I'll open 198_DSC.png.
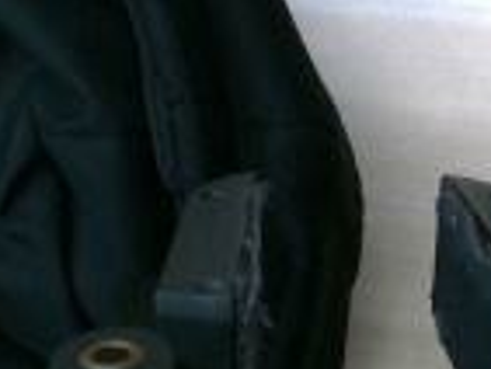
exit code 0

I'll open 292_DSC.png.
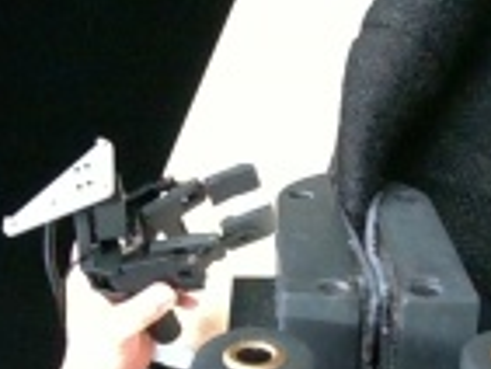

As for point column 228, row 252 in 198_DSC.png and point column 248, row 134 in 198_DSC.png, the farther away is point column 248, row 134 in 198_DSC.png.
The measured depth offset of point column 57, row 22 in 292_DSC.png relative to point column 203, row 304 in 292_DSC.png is 77 centimeters.
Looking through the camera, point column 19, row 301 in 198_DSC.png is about 17 centimeters away.
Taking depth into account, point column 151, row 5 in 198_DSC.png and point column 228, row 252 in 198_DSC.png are 7 centimeters apart.
